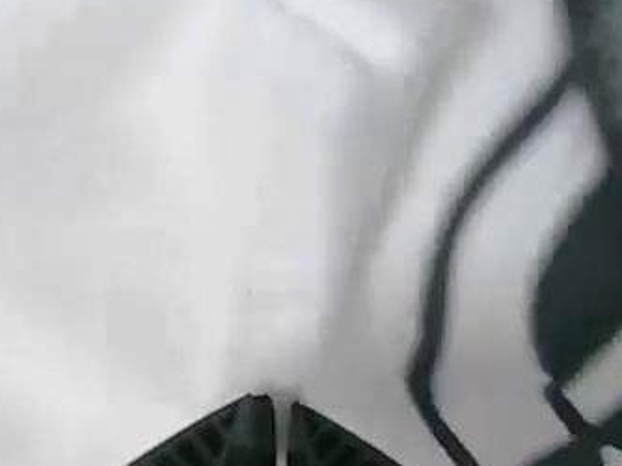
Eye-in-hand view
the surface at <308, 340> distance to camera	0.130m.
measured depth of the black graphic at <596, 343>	0.132m.
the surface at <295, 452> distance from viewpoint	0.121m.
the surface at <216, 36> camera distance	0.118m.
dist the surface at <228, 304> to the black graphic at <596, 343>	0.059m.
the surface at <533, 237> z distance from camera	0.123m.
